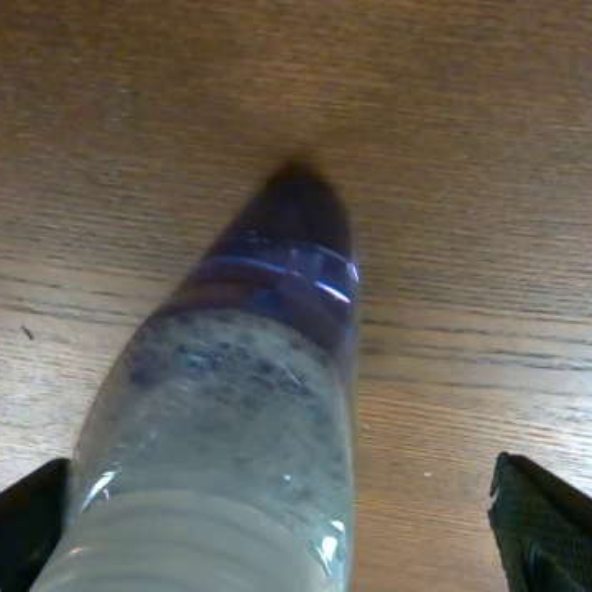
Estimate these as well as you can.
finger-to-bottle gap	2.3 cm.
